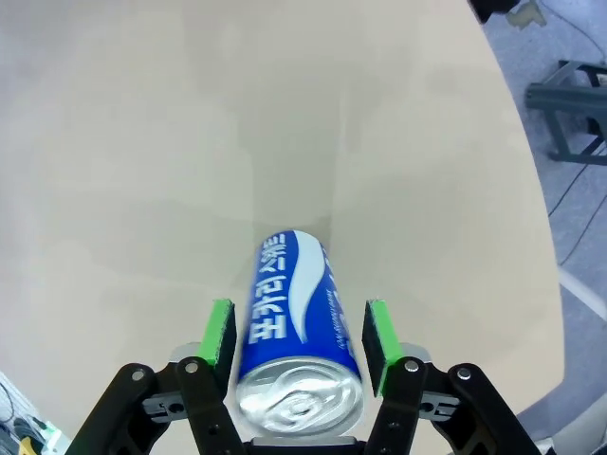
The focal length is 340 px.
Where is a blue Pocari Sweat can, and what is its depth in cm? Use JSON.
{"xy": [300, 388], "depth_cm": 11.1}
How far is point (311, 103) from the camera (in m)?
0.202
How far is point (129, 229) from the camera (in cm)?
22.5
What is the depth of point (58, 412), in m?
0.298
